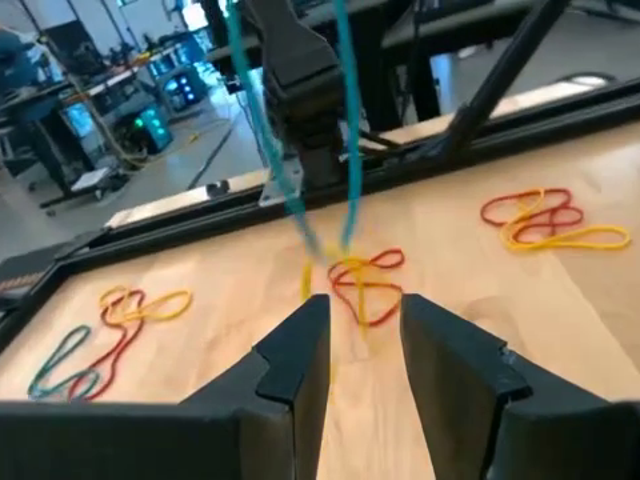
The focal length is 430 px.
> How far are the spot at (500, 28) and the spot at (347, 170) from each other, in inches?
Roughly 21.1 in
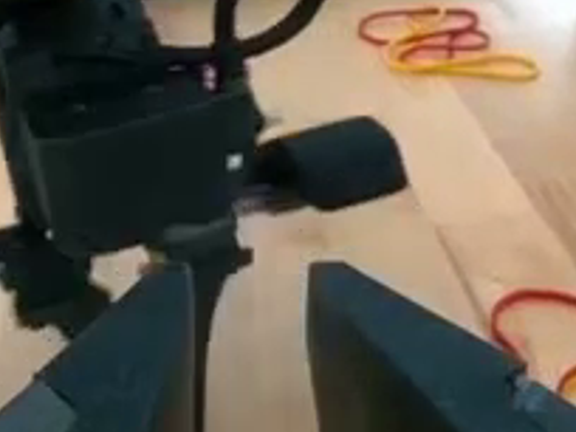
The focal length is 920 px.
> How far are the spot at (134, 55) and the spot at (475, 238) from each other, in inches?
Roughly 7.8 in
